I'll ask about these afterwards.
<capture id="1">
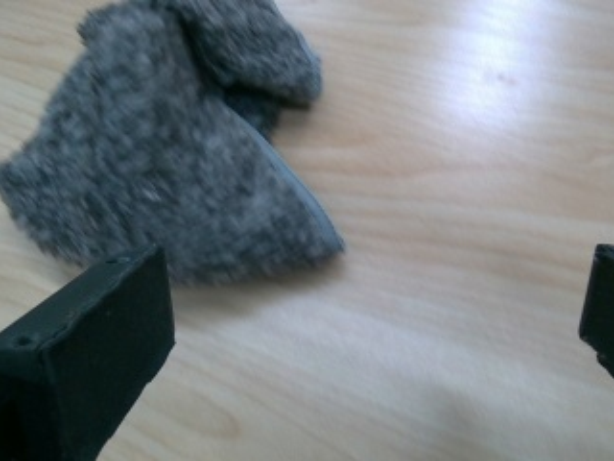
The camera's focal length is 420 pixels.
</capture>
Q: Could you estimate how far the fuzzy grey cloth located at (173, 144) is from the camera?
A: I'd estimate 14 cm.
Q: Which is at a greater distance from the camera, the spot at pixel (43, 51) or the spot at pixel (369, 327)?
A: The spot at pixel (43, 51) is more distant.
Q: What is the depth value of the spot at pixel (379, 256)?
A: About 16 cm.
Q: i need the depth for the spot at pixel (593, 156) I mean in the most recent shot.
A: About 18 cm from the camera.
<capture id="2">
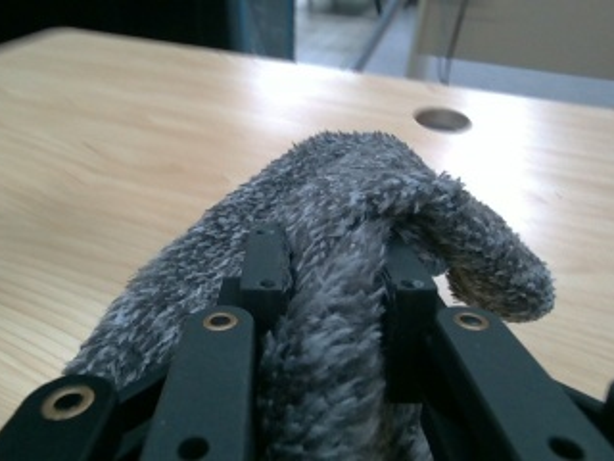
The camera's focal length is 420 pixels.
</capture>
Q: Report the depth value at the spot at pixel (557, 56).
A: About 137 cm from the camera.
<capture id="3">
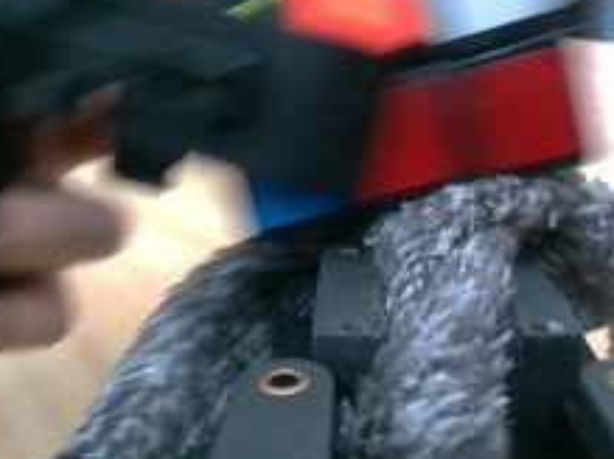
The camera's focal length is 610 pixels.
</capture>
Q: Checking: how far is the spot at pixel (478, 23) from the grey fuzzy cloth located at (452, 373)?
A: Close to 6 cm.
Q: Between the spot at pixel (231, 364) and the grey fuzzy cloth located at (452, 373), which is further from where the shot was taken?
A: the spot at pixel (231, 364)
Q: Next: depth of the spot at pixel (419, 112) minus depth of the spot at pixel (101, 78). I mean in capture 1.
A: About 6 cm further away.
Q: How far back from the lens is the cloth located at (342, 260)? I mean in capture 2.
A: Maybe 8 cm.
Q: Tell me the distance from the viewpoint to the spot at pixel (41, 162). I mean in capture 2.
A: Its depth is about 31 cm.
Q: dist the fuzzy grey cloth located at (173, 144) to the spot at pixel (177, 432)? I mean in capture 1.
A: Roughly 9 cm in a straight line.
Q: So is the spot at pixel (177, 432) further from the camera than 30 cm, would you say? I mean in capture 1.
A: No.
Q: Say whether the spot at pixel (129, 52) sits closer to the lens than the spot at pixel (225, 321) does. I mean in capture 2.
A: No.
